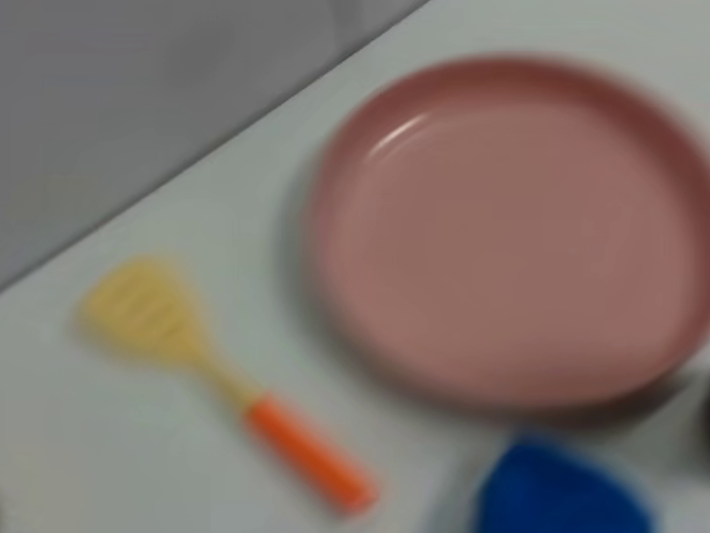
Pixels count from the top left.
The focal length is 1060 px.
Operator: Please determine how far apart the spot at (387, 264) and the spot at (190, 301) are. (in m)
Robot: About 0.109 m
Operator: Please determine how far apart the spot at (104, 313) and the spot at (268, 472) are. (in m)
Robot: About 0.126 m
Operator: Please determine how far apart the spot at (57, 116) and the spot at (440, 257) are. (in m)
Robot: About 0.214 m
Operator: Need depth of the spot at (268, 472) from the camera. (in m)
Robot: About 0.528 m
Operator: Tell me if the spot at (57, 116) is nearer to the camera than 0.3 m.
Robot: No
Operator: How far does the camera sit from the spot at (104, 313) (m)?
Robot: About 0.571 m
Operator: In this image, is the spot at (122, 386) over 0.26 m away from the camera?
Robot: Yes
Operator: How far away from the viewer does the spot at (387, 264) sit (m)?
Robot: About 0.590 m
